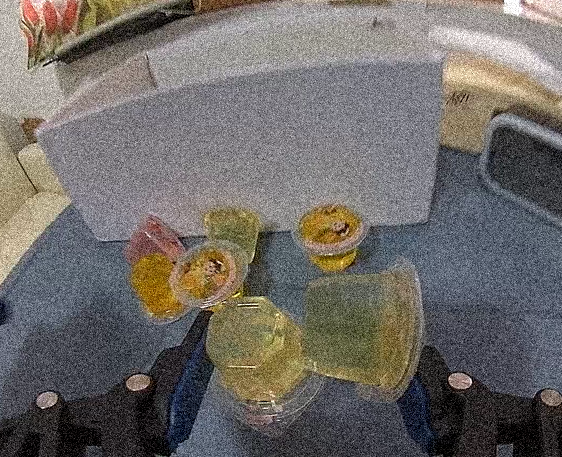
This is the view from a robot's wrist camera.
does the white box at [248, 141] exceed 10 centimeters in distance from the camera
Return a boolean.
true
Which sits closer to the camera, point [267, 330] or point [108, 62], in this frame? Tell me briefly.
Point [267, 330] is the nearer one.
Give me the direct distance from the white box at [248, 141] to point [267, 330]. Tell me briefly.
That's roughly 12 centimeters.
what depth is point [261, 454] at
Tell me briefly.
Looks like 13 centimeters.
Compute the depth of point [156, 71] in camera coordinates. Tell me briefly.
Roughly 35 centimeters.
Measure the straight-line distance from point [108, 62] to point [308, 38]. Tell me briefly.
~56 centimeters
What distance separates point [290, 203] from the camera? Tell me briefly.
The camera is 22 centimeters from point [290, 203].
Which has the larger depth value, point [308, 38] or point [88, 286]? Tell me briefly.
Point [308, 38] is more distant.
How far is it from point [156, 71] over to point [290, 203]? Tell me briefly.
Just about 28 centimeters.
